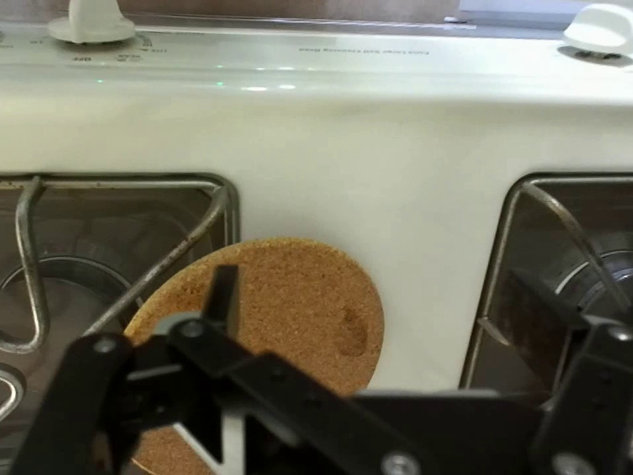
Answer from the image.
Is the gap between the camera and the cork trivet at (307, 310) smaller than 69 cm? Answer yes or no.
yes

